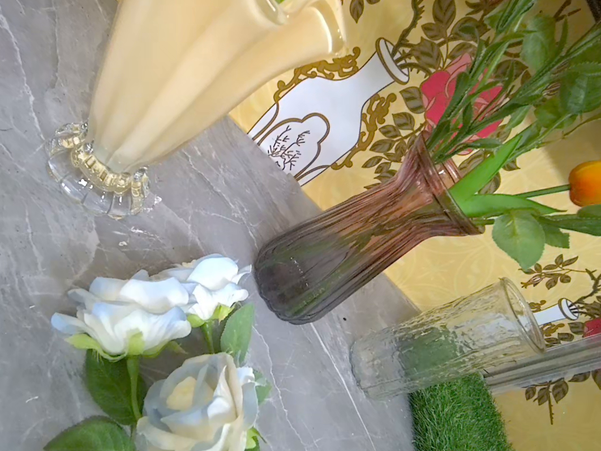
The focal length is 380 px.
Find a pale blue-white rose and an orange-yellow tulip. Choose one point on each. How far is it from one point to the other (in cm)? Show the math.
Pale blue-white rose: at (200, 411), depth ≈ 21.8 cm
Orange-yellow tulip: at (599, 177), depth ≈ 29.3 cm
Offset across the image ≈ 33.0 cm
Depth offset = 29.3 - 21.8 = 7.5 cm
Distance = √(offset across the image² + depth offset²) = √(33.0² + 7.5²) = 33.8 cm
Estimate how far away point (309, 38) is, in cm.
21.2
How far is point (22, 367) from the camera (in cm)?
24.3
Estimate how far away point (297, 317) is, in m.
0.43
